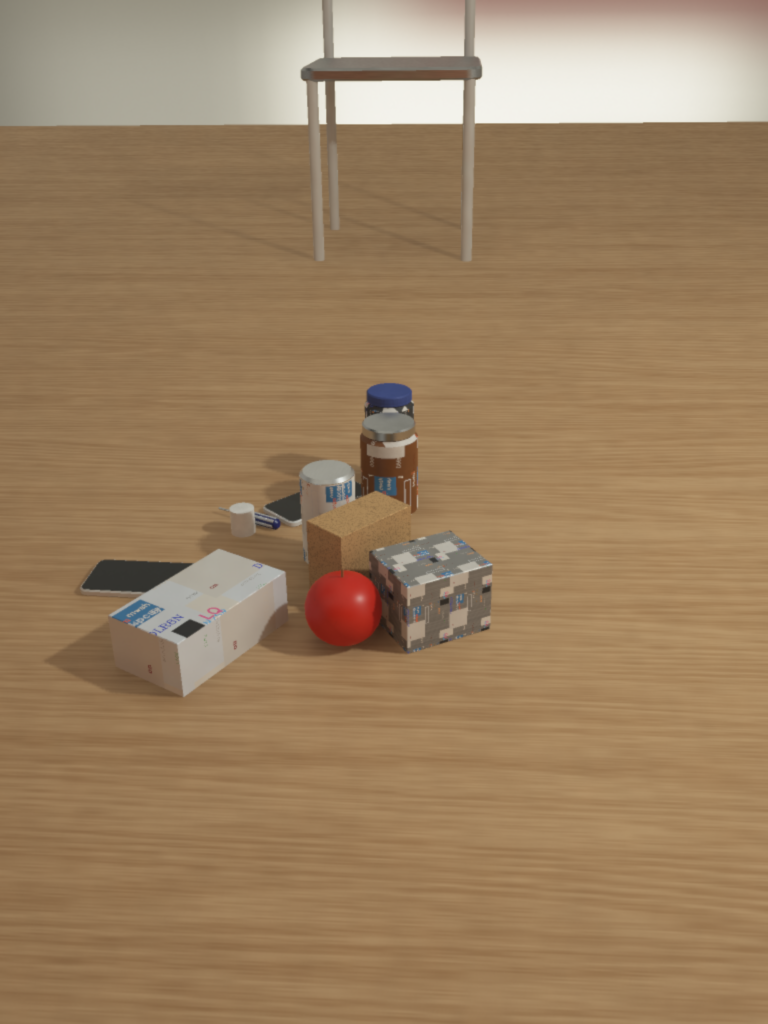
So how far away from us is the screwdriver at (263, 520) in this picture?
[A] 0.89 m
[B] 1.37 m
B

Compare the depth of the box at (432, 590) and the spot at pixel (266, 453). Which is farther?
[A] the box at (432, 590)
[B] the spot at pixel (266, 453)
B

How far is the spot at pixel (359, 602) to the box at (432, 590)?
[A] 0.08 m
[B] 0.14 m
A

distance the spot at pixel (706, 385) and the screwdriver at (263, 520)
[A] 0.27 m
[B] 0.49 m
[C] 1.63 m
[D] 0.89 m
D

Tell me the distance from the camera to the spot at pixel (326, 544).
[A] 1.75 m
[B] 3.89 m
[C] 1.17 m
[D] 2.61 m
C

